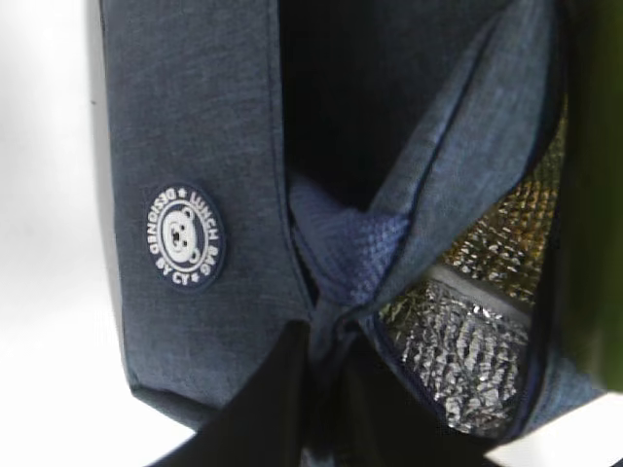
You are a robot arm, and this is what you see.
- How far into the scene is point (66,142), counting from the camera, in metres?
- Roughly 0.232 m
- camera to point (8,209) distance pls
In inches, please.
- Roughly 8.6 in
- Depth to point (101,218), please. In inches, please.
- Roughly 9.2 in
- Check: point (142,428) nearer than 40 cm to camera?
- Yes
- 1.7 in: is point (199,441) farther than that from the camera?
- Yes
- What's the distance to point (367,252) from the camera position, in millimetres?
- Roughly 98 mm
